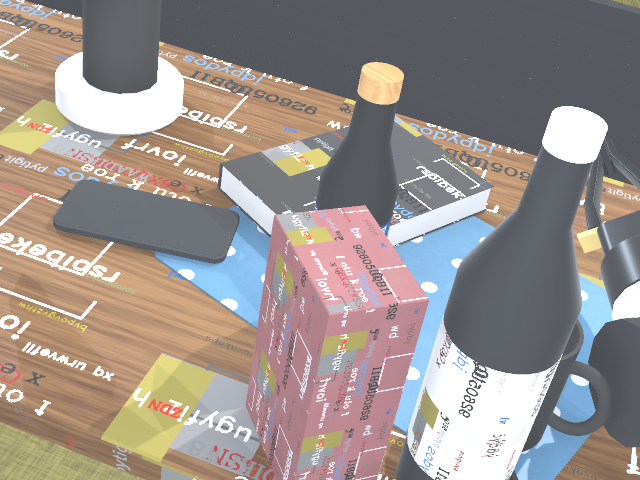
How far away from the viewer does the spot at column 432, row 327 sit, in millimetres?
approx. 813 millimetres

What distance is the box seen at column 331, row 345 from the camera at, in millimetres?
approx. 556 millimetres

Let me know whether the spot at column 298, row 302 is farther from the camera than 1000 millimetres.
no

Looking at this photo, what's the depth of the bottle seen at column 506, row 321, in millimetres?
approx. 541 millimetres

Depth of the phone seen at column 148, row 221 from the viewer, in millimetres?
approx. 857 millimetres

Of the spot at column 425, row 385 and the spot at column 605, row 281, which has the smaller depth?
the spot at column 425, row 385

